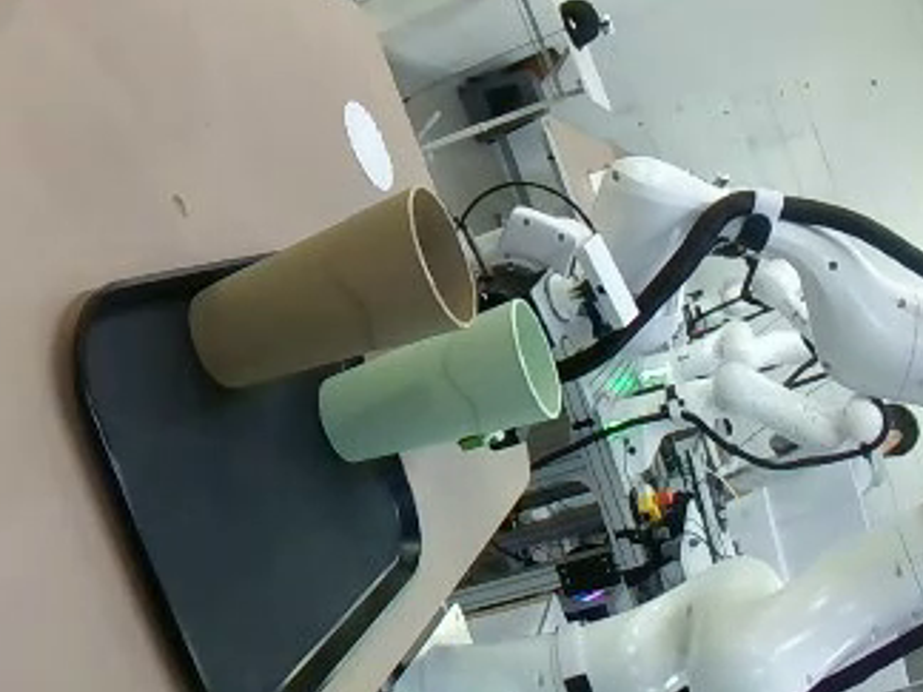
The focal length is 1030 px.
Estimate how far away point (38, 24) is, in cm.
55.2
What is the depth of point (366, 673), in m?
0.685
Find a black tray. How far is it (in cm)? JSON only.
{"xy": [280, 545], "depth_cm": 64.2}
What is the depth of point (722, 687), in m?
0.947
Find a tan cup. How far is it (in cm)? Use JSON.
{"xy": [374, 283], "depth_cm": 55.2}
